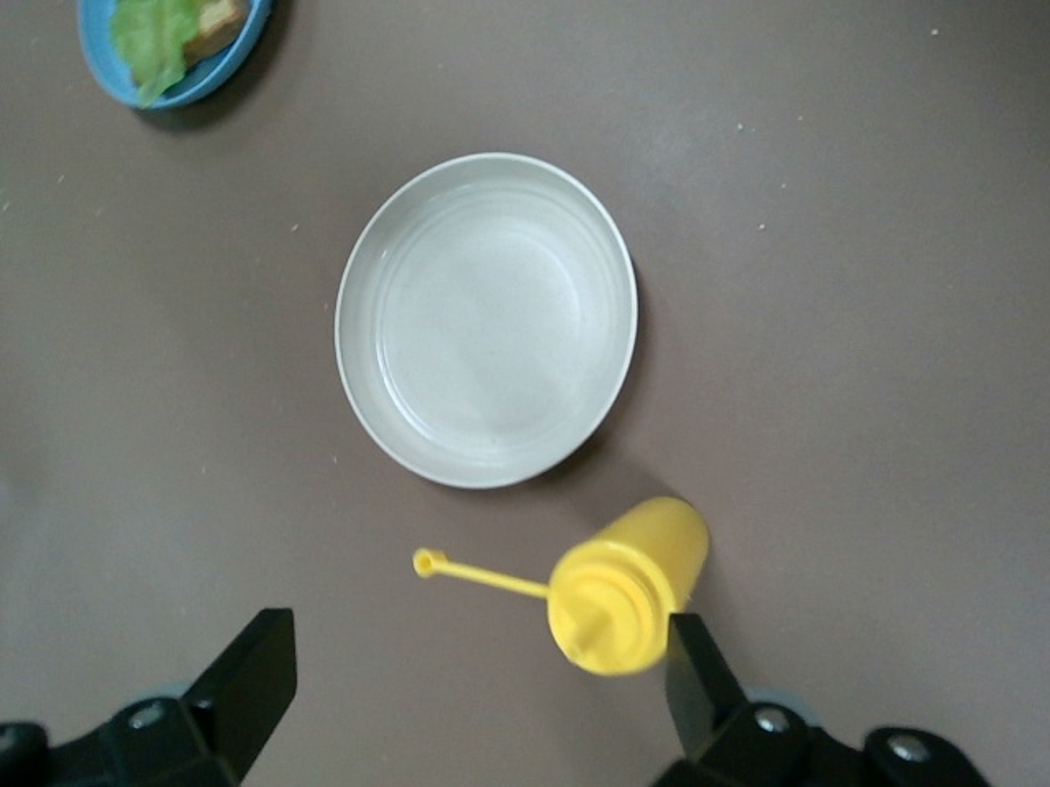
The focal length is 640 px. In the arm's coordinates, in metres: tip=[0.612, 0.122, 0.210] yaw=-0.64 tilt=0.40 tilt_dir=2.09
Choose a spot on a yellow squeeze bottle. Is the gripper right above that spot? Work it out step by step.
Yellow squeeze bottle: at (614, 589)
Where the gripper would land: (564, 570)
Error right in the picture ≈ 0.019 m
Error up in the picture ≈ -0.003 m
Picture right, in the arm's axes = (cos(yaw), sin(yaw)) = (cos(-0.64), sin(-0.64)) = (0.802, -0.597)
Picture up, in the arm's axes = (-sin(yaw), cos(yaw)) = (0.597, 0.802)
Move = error right × picture right + error up × picture up = 0.019 × (0.802, -0.597) + (-0.003) × (0.597, 0.802) = (0.013, -0.014) m
Goal = tip + move = (0.612, 0.122) + (0.013, -0.014) = (0.625, 0.108) m
Length of the move = √(0.013² + (-0.014)²) = 0.019 m
Lined up (within 0.02 m)? 0.019 < 0.02, so yes
